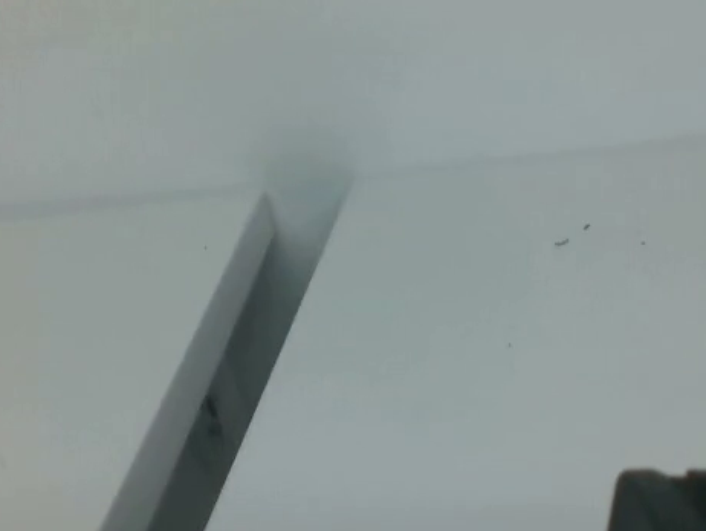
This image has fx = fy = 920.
The 3D distance between point column 229, row 331 and the pale strip at column 187, row 438 comes to 3.4 inches.
In the real scene, point column 647, row 413 and point column 300, row 491 are separated by 5.8 inches, point to point.
The nearer to the camera, of the pale strip at column 187, row 438 and point column 300, row 491, is point column 300, row 491.
The picture puts point column 243, row 101 at a depth of 23.1 inches.
Comparing how far point column 454, row 277 and point column 40, row 0 are from the camera, the nearer is point column 454, row 277.
